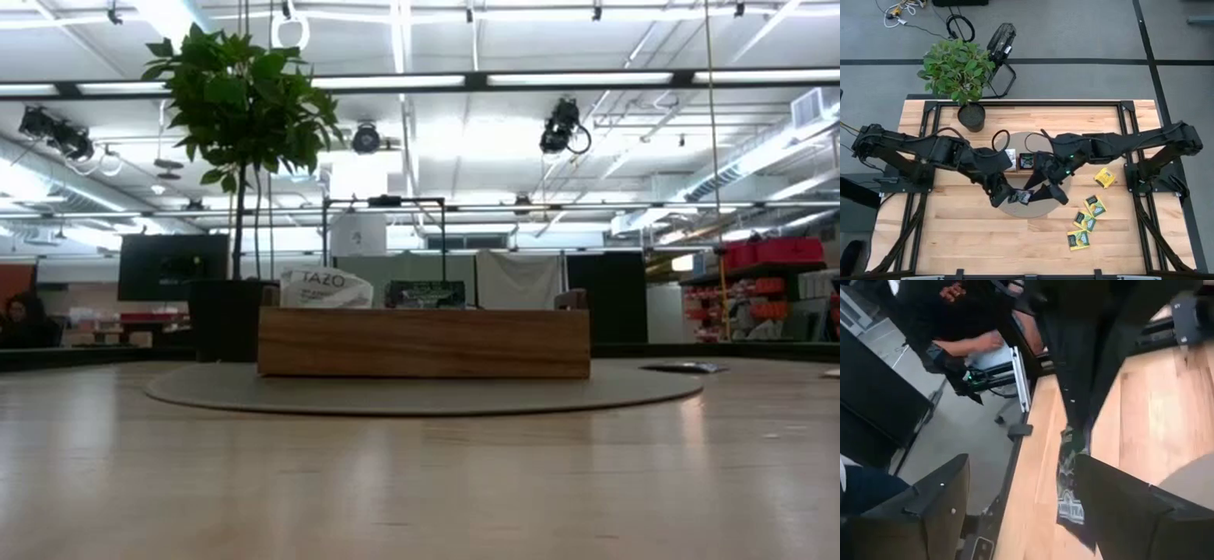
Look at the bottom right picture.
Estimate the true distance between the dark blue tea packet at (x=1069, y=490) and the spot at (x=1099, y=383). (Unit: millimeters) 64 mm
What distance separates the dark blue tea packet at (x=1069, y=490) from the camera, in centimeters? 15.1 cm
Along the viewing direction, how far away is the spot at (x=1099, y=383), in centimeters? 13.0 cm
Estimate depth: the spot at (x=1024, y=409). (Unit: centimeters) 60.5 cm
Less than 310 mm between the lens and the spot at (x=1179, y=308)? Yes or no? No
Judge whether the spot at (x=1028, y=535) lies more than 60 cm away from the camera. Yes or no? No
